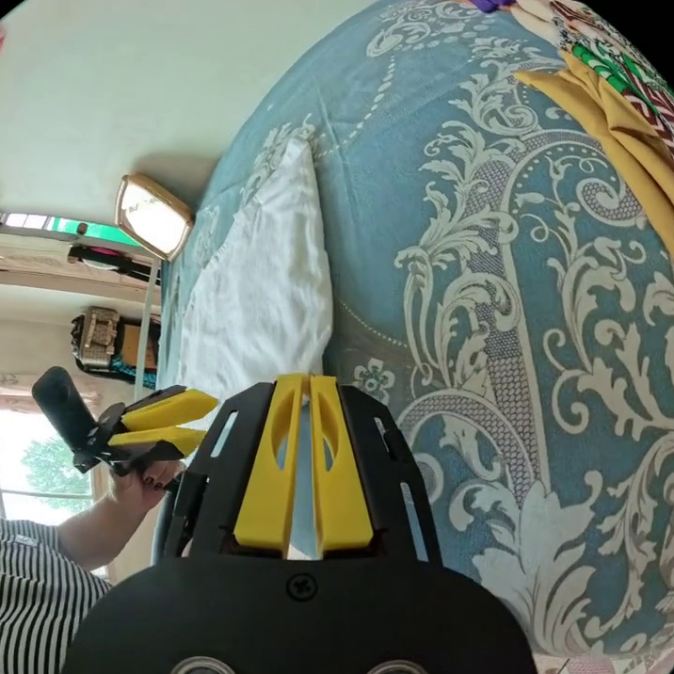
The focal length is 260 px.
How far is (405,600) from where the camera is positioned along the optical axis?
35 millimetres

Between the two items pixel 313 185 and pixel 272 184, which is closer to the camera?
pixel 313 185

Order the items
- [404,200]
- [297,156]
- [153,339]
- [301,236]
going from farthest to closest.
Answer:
[153,339], [297,156], [301,236], [404,200]

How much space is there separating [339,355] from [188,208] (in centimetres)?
133.0

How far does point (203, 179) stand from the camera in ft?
3.69

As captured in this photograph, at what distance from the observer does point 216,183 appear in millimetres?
950

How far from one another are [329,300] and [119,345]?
133.99 inches

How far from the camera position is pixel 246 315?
48.9 cm

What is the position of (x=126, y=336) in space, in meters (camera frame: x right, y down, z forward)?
(-2.574, -0.109, 2.609)

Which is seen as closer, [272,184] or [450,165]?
[450,165]

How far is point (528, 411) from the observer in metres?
0.14

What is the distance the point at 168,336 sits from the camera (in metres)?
1.18

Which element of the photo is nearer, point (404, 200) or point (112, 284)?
point (404, 200)

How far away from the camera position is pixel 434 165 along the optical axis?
239mm

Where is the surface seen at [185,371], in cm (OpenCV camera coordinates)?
(-50.6, 10.2, 78.5)

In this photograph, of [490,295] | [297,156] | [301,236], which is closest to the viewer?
[490,295]

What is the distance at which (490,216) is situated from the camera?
7.53 inches

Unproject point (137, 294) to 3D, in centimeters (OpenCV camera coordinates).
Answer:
(-217.4, -56.7, 240.3)

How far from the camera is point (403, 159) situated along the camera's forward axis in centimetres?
27.2

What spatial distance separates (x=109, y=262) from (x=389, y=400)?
2.00 m

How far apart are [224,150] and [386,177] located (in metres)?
1.12

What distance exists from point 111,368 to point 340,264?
351.0 cm

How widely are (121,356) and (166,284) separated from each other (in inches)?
75.65
